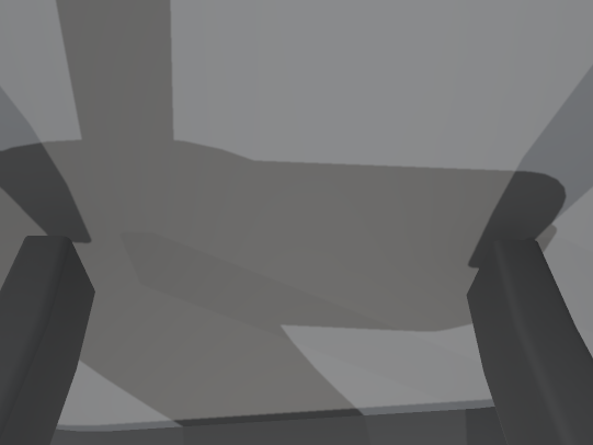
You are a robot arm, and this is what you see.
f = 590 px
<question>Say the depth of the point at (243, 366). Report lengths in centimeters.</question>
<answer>Roughly 18.2 cm from the viewpoint.</answer>
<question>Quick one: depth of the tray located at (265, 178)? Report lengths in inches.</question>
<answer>The depth is 4.3 in.</answer>
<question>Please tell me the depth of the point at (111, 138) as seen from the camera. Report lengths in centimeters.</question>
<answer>It's roughly 10.2 cm from the lens.</answer>
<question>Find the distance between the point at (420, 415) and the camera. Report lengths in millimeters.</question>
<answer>207 mm from the camera.</answer>
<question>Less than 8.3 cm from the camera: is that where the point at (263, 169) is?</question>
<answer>no</answer>
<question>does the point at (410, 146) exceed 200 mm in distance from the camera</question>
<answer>no</answer>
